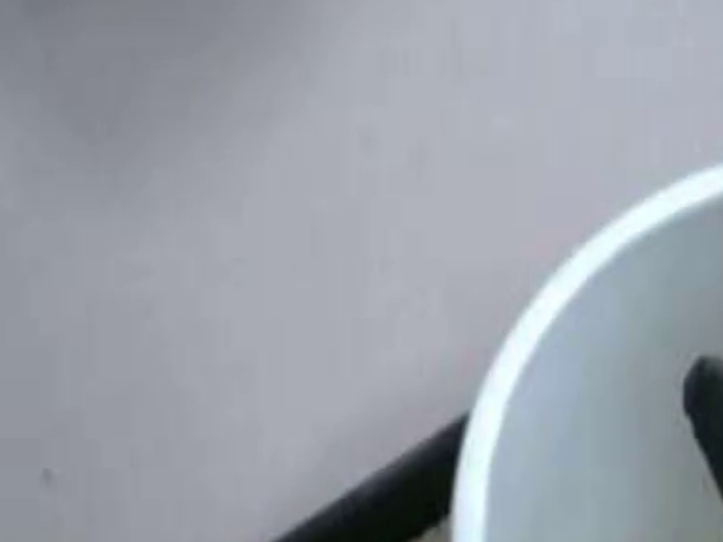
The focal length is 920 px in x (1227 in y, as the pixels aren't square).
> Can you tell how far point 351,448 is from the camera?
A: 22.9 in B: 2.7 in C: 5.4 in D: 11.2 in
A
> Can you tell how far point 42,439 is from the camera?
A: 36.9 in B: 74.3 in C: 149.3 in D: 18.4 in
D
> Can you tell how far point 503,426 is from the camera?
A: 10.2 in B: 20.4 in
A
> Can you tell how far point 273,465 is from the camera?
A: 59.2 in B: 21.9 in C: 36.0 in
B
> Can you tell how far point 336,249 is from the camera?
A: 20.2 in B: 9.3 in C: 13.7 in D: 6.3 in
A
> Can you tell how far point 260,334 is from the camera?
A: 9.5 in B: 20.1 in
B
> Depth reading at point 626,373?
A: 24.3 in B: 12.5 in
B
> What's the distance between point 260,334 and point 273,465?
A: 3.1 in B: 5.5 in C: 1.7 in
A
